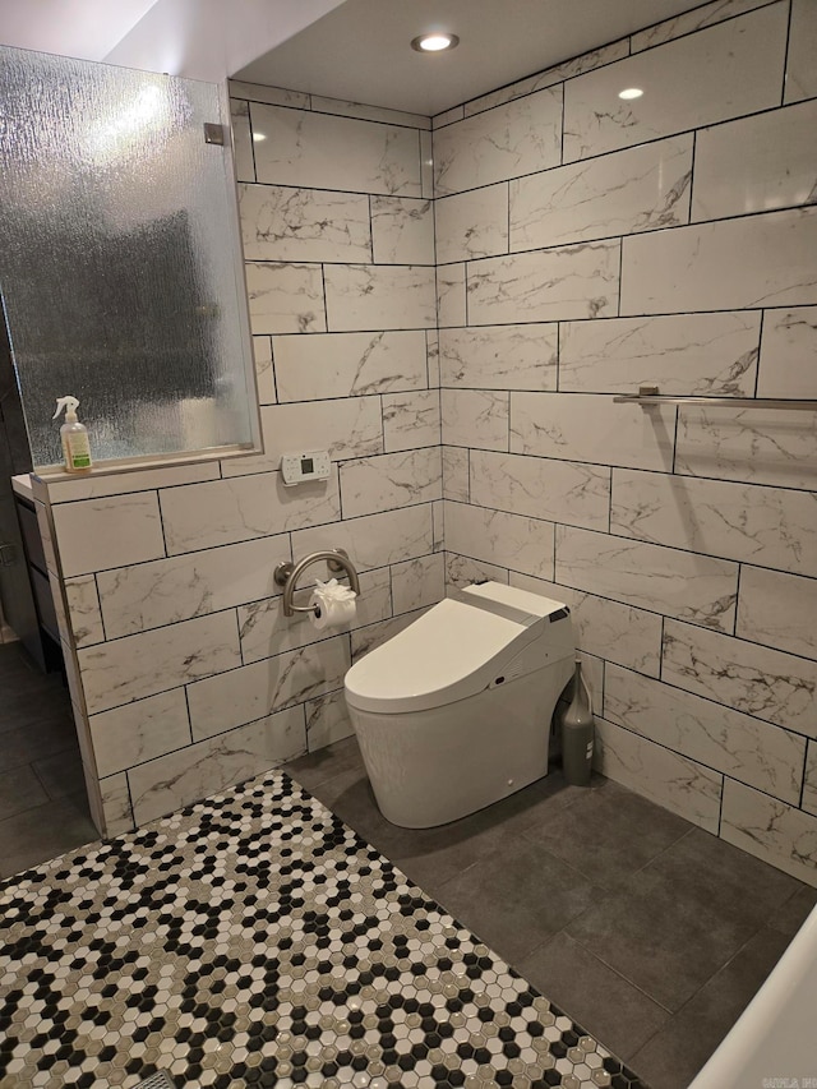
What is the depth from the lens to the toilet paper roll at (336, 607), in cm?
236.7
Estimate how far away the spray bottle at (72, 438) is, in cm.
196.0
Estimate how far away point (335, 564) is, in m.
2.395
